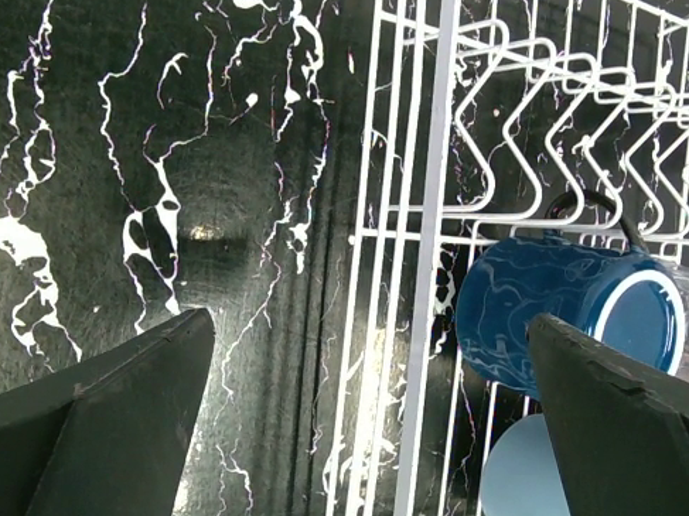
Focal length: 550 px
After a quarter turn to the right, which edge would the light blue cup seen at x=524, y=498 be closer to, the top or bottom? Answer: bottom
Turning the picture 90 degrees clockwise into portrait, which half would hold the rack seen at x=568, y=71, the top or bottom? Answer: bottom
Reading the picture as a north-up map, is the dark blue cup seen at x=614, y=296 further south than the light blue cup seen at x=524, y=498? Answer: no
Pushing it away from the image centre, which direction does the dark blue cup seen at x=614, y=296 go: right or left? Answer: right
